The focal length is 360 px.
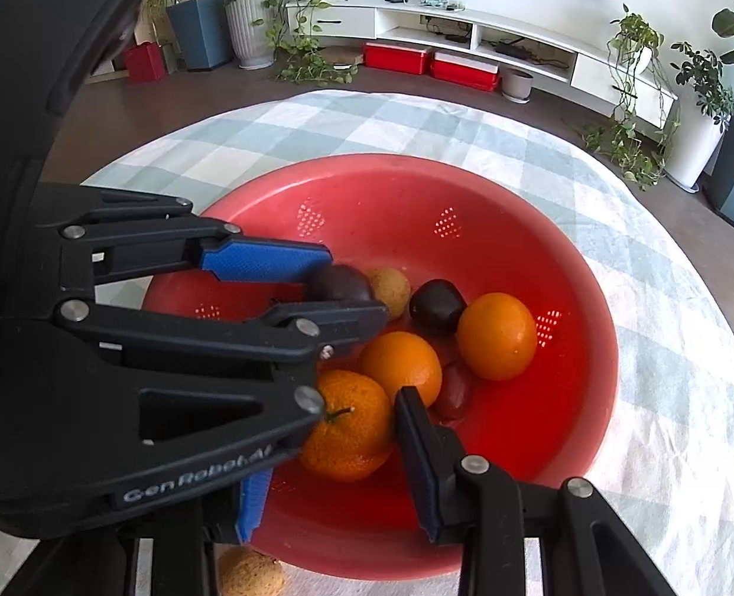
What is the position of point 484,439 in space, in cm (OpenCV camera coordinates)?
(5.1, 6.0, 14.2)

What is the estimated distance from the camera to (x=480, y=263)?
192 millimetres

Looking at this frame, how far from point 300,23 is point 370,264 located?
1.962 m

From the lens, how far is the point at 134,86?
76.21 inches

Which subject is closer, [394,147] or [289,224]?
[289,224]

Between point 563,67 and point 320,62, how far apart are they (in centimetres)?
128.1

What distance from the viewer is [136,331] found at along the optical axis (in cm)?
6.6

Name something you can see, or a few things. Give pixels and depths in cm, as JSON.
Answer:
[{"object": "red perforated bowl", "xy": [584, 427], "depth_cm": 10.4}, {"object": "tan fruit", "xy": [250, 579], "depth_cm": 9.6}, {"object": "dark plum", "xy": [339, 283], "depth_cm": 14.2}, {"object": "orange", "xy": [349, 425], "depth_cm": 10.5}]

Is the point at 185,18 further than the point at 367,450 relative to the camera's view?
Yes

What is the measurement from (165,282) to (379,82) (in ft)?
6.095

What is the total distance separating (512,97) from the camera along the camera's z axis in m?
1.562

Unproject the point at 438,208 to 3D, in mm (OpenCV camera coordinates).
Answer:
(40, -50, 196)

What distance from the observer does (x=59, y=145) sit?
148.7 cm

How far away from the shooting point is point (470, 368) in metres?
0.161

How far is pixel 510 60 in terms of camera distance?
136.6 centimetres

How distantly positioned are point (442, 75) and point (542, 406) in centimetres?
197.3

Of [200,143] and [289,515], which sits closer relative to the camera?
[289,515]

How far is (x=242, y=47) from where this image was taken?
1.687 meters
